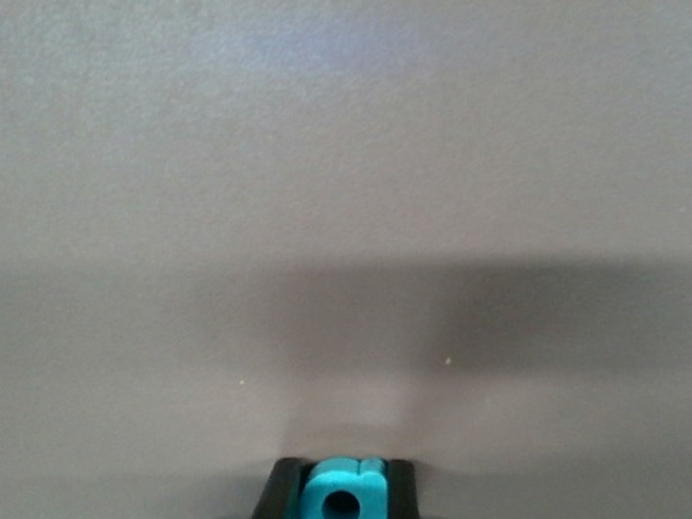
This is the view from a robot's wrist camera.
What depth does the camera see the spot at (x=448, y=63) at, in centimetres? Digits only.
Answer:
13.6
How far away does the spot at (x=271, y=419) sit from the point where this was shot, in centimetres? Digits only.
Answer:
15.3
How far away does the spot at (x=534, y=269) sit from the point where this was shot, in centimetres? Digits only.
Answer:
14.2
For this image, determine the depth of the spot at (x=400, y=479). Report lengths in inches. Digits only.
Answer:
5.6
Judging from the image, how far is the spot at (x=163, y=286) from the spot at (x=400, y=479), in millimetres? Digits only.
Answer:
80
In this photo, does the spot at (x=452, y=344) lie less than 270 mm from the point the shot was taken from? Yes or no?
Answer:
Yes
